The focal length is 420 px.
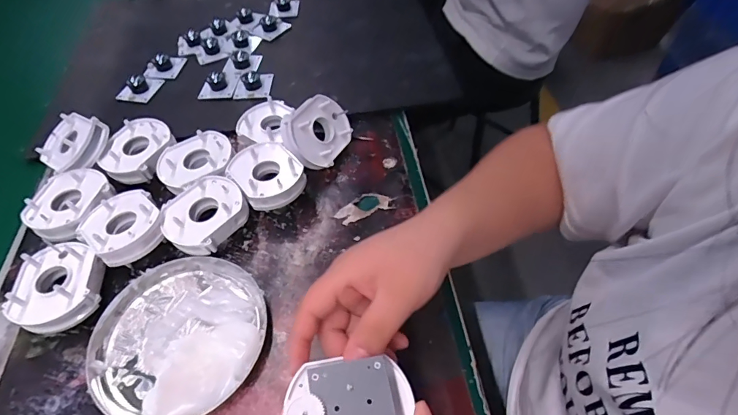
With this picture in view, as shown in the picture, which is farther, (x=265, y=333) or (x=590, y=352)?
(x=265, y=333)

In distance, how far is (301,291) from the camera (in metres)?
0.344

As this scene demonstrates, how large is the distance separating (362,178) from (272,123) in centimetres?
11.6

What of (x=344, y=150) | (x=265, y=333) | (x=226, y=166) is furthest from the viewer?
(x=344, y=150)

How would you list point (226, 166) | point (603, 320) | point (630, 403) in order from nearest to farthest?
1. point (630, 403)
2. point (603, 320)
3. point (226, 166)

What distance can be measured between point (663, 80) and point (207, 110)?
0.443 metres

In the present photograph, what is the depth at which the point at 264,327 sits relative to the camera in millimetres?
319

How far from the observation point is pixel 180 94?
0.498 metres

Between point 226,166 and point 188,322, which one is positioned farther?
point 226,166

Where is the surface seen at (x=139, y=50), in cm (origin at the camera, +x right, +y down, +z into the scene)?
(-30.9, -21.3, 56.1)

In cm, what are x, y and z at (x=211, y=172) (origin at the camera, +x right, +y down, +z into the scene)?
(-14.4, -3.2, 38.0)

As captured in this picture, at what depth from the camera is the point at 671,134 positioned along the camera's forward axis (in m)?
0.239

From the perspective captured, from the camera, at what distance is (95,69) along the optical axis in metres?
0.549

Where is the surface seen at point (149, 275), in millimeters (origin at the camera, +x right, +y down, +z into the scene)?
(-185, 57, 349)

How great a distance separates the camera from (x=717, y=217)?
8.21 inches

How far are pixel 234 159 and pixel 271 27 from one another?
281 millimetres

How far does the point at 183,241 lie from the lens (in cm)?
34.5

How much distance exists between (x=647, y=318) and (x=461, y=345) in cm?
12.3

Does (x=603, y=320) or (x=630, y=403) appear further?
(x=603, y=320)

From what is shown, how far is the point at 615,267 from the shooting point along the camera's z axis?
0.275 meters

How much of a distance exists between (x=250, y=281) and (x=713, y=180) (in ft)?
1.026

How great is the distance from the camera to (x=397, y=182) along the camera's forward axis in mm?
411

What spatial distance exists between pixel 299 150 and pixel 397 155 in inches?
4.04
